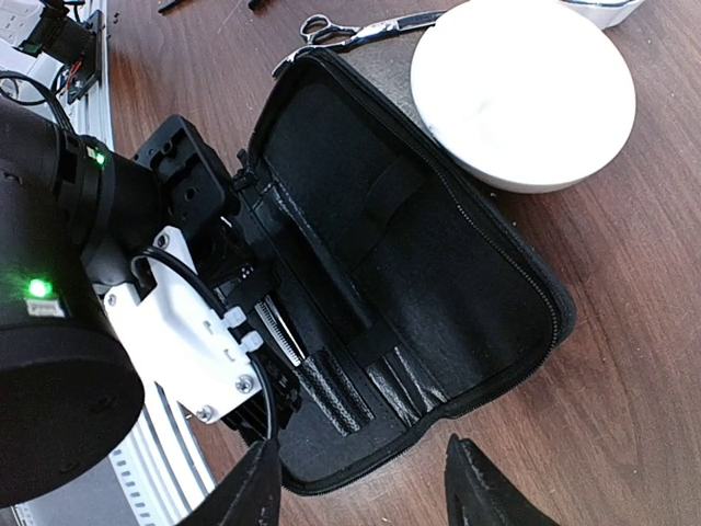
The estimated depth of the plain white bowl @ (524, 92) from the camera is 6in.
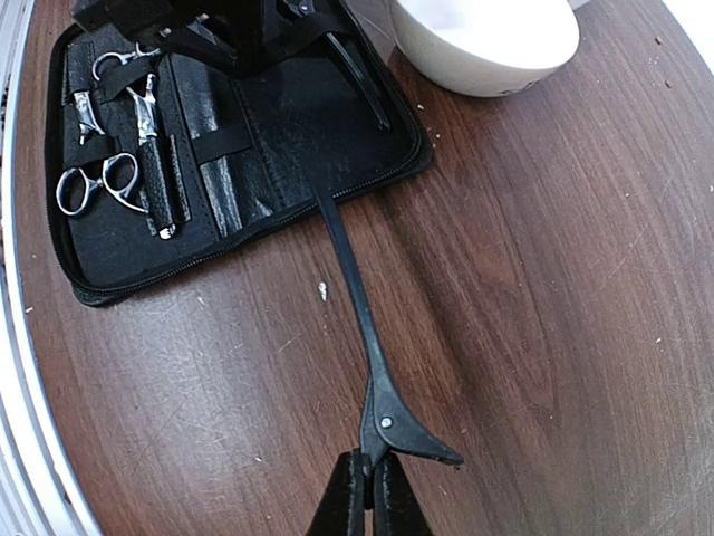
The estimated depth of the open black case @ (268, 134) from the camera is 8in.
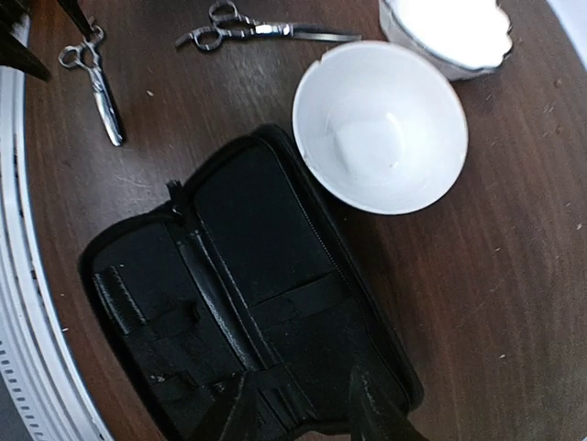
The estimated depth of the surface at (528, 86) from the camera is 10in.
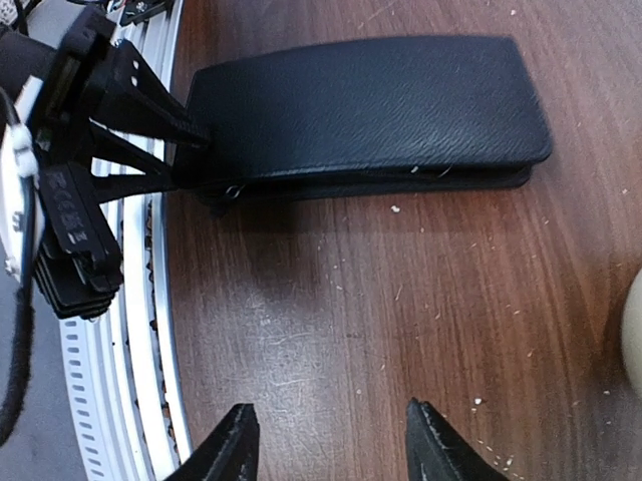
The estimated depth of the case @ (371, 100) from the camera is 7in.
